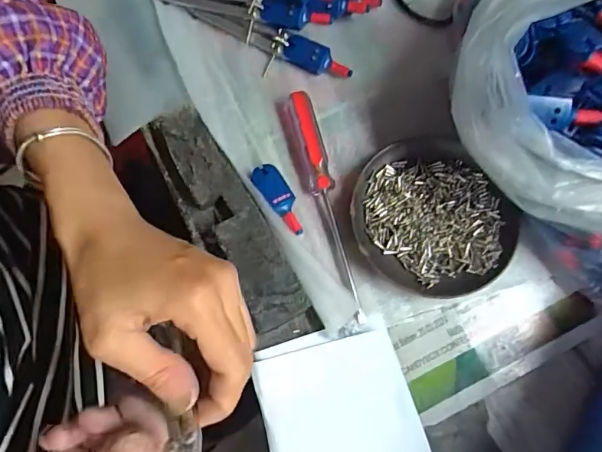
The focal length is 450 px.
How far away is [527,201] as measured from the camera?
284 mm

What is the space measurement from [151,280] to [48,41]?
0.541 ft

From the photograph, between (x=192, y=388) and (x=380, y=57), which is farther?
(x=380, y=57)

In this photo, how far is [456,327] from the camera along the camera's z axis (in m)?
0.317

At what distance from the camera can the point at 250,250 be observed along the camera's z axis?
12.33 inches

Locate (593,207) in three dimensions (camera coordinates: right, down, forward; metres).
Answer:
(0.172, -0.011, 0.264)

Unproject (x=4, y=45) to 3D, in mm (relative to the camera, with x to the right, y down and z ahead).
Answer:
(-167, -102, 252)

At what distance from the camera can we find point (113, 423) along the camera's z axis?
0.805 ft

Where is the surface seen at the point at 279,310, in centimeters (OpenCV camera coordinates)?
(-1.5, 5.8, 30.6)

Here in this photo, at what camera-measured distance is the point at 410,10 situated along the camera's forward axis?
0.381 m

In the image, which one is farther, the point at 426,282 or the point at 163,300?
the point at 426,282

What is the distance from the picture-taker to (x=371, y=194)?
330mm

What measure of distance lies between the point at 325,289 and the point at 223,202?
0.318 feet

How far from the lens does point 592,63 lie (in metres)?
0.272

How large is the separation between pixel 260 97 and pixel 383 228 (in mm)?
147

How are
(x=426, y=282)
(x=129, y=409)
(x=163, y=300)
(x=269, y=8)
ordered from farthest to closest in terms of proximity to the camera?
(x=269, y=8) → (x=426, y=282) → (x=129, y=409) → (x=163, y=300)

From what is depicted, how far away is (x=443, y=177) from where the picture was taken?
33.4 centimetres

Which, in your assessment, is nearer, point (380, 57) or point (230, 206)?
point (230, 206)

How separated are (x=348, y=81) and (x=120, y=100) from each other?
184 mm

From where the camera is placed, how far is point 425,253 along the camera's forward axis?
0.318 m

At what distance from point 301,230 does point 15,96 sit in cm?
19.5

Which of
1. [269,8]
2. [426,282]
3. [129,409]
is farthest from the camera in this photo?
[269,8]

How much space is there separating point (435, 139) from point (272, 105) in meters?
0.131
